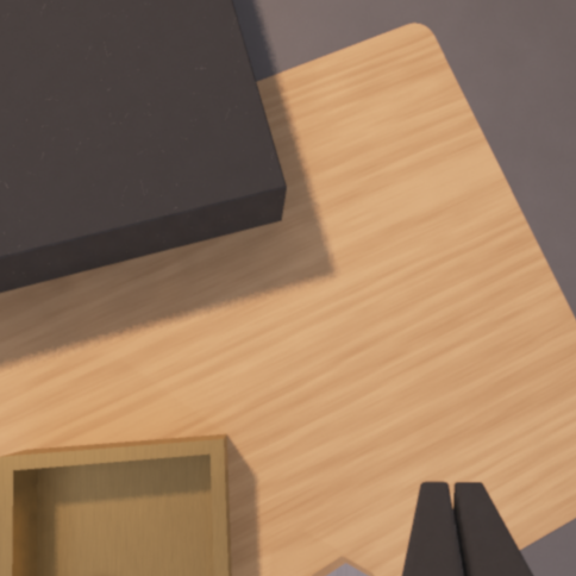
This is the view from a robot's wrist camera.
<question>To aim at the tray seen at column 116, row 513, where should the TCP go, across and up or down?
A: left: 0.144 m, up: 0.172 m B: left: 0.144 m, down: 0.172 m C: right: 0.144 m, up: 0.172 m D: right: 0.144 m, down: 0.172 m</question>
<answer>B</answer>
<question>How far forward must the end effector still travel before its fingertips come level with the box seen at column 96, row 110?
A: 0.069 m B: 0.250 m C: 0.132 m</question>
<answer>B</answer>
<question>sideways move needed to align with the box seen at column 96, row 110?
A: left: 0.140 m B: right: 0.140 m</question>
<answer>A</answer>
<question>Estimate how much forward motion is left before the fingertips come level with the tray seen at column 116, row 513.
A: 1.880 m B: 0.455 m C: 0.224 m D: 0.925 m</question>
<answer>C</answer>
